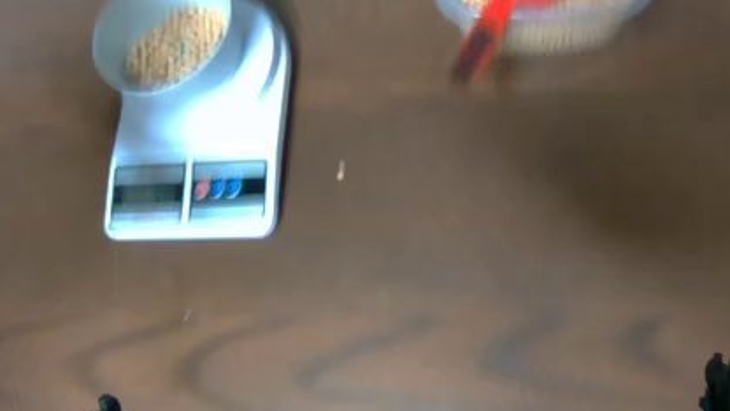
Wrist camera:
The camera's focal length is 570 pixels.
Is the point at (279,18) more remote from the camera than the point at (490,132)? Write 1 for yes and 0 for no.
1
The point at (344,16) farther than the point at (613,204) by? Answer in cm.
11.7
Is the point at (688,341) located more distant from the camera compared to the point at (207,317)? Write 1 for yes and 0 for no.
0
how far away is the point at (534,352) from the camera in this shot
Answer in cm.
38.9
Now find how far the point at (490,132) is from the point at (207,317). Answer in cm.
26.9
Give the 3D distance separating the point at (279,18) and the point at (688,341). Answer in cm.
43.6
